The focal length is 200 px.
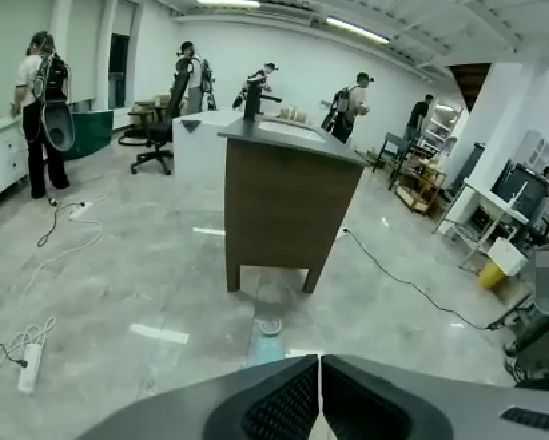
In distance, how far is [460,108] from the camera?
11.881 ft

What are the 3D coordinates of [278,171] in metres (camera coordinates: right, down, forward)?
(0.011, -0.161, 0.686)

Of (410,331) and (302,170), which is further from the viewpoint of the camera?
(410,331)

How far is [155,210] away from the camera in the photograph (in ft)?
4.997

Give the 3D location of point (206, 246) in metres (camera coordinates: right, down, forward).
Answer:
(-0.429, 0.158, 1.263)

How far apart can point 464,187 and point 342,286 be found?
6.740 feet

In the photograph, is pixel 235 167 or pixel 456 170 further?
pixel 456 170

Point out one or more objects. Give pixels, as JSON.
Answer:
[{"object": "dustpan", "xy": [267, 343]}]

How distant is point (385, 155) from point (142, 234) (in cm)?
443.0

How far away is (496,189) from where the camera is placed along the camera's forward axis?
168.4 cm

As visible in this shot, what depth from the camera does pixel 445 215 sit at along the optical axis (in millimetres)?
1931

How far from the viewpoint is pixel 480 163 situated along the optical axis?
1.671m

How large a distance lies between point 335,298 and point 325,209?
57.1cm

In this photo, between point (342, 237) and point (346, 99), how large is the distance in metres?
2.368

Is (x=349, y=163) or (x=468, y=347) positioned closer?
(x=349, y=163)

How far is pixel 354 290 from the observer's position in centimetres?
109.9

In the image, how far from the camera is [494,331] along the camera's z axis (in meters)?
0.834

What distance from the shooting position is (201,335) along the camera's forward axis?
785 mm
